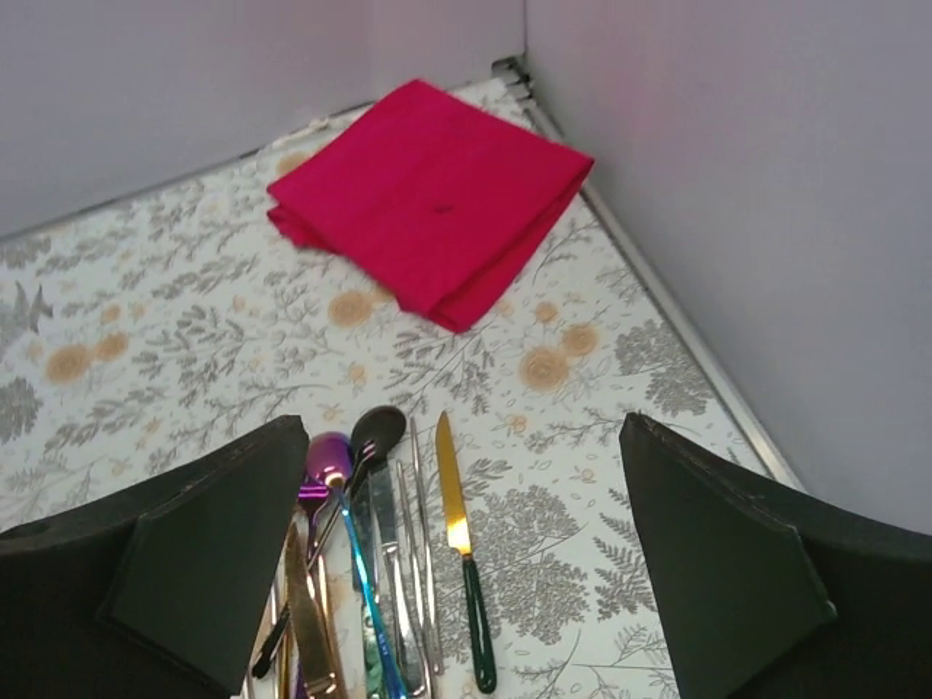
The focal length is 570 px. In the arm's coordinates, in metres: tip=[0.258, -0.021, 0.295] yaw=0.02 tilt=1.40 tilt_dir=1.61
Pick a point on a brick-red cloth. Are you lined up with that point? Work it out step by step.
Brick-red cloth: at (439, 195)
Where the gripper would land if lowered vertically: (506, 589)
Error right in the image ~ -0.053 m
Error up in the image ~ 0.349 m
Image right, in the arm's axes = (cos(yaw), sin(yaw)) = (cos(0.02), sin(0.02)) = (1.000, 0.020)
Image up, in the arm's axes = (-sin(yaw), cos(yaw)) = (-0.020, 1.000)
Move = error right * image right + error up * image up = -0.053 * (1.000, 0.020) + 0.349 * (-0.020, 1.000) = (-0.060, 0.348) m
Target = tip + move = (0.258, -0.021) + (-0.060, 0.348) = (0.198, 0.327) m
Length of the move = sqrt((-0.060)**2 + 0.348**2) = 0.353 m
Lined up (within 0.02 m)? 0.353 >= 0.02, so no
